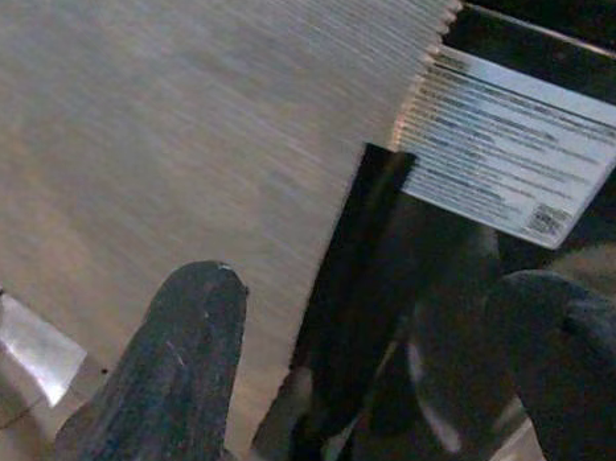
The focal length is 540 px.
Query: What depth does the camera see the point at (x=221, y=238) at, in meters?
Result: roughly 0.233 meters
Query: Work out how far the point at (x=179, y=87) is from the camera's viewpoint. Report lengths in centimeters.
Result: roughly 20.0 centimeters
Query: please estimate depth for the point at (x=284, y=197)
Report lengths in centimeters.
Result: roughly 20.5 centimeters
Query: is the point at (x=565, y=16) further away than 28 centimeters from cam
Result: no
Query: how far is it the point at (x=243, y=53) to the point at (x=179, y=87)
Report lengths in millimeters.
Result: roughly 34 millimeters
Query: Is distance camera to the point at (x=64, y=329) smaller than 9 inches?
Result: no
